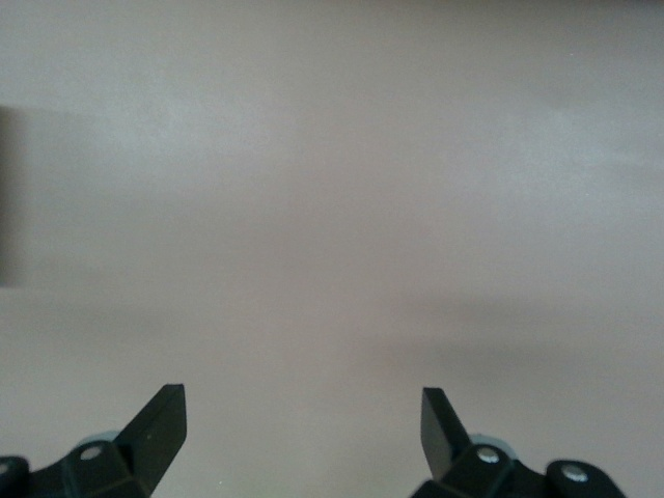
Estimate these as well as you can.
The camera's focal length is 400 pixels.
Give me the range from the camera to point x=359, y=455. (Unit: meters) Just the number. 0.620
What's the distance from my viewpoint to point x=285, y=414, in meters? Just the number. 0.608
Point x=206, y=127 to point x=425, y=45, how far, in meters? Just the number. 0.316
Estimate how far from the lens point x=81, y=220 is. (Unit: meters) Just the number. 0.560
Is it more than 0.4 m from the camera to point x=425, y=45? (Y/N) Y
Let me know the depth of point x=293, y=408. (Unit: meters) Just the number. 0.606
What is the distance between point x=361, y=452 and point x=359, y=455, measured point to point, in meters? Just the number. 0.006
